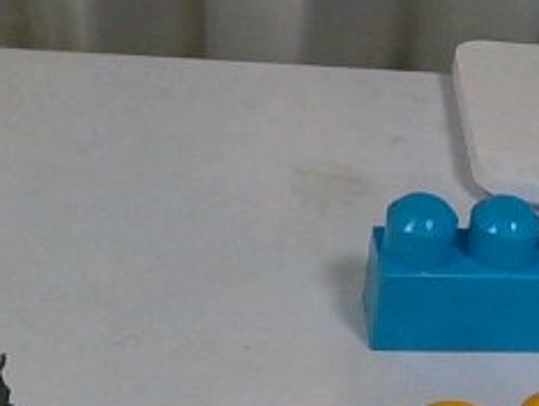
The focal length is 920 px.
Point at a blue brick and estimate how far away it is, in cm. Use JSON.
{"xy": [500, 282], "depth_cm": 34.9}
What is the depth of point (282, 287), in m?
0.400
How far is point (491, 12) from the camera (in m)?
0.630
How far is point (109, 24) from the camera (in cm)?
64.2
